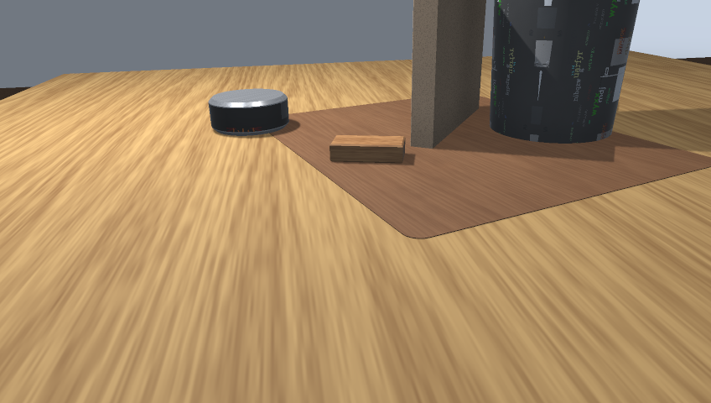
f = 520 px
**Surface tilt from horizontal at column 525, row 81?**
Approximately 88°

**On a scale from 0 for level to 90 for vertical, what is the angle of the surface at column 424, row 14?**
Approximately 90°

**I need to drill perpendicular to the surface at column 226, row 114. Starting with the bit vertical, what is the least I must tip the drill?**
Approximately 90°

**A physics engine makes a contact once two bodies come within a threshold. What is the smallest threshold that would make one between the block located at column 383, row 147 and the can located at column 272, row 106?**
Approximately 0.098 meters

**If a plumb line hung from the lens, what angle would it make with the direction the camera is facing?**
Approximately 67°

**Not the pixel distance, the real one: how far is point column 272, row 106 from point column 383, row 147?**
Approximately 0.156 meters

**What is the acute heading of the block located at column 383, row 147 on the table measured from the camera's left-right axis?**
Approximately 9°

